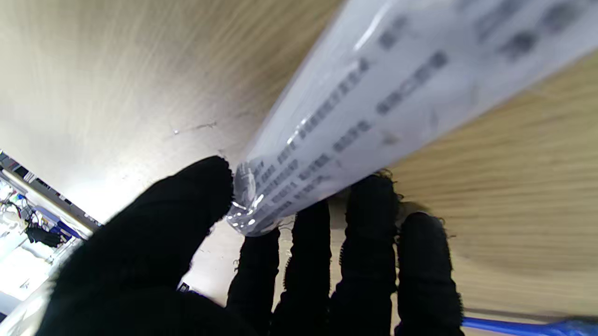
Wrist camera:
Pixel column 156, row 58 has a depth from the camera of 0.109m.
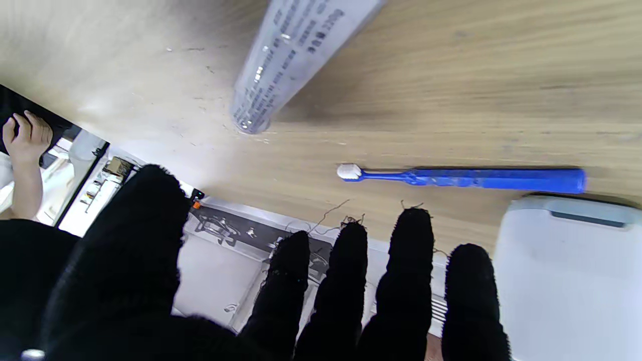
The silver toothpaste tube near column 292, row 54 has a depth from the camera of 0.125m.
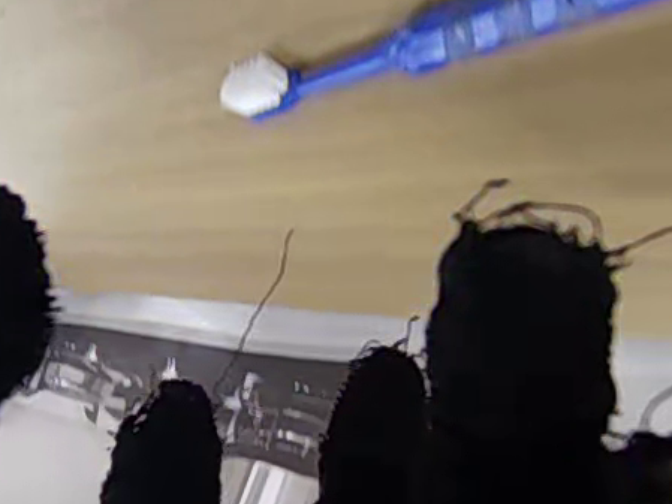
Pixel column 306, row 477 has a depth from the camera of 0.702m.
